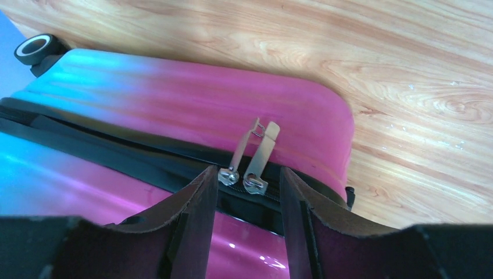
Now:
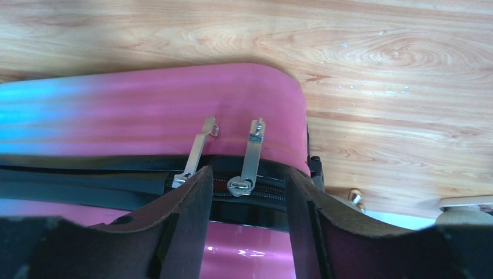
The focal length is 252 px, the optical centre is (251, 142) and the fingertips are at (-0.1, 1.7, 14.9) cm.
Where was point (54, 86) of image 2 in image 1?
[120, 60]
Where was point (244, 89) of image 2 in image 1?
[298, 103]
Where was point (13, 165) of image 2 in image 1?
[69, 122]
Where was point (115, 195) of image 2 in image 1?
[158, 173]
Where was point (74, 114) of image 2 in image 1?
[132, 90]
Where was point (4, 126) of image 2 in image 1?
[70, 86]
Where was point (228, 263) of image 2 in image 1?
[247, 265]
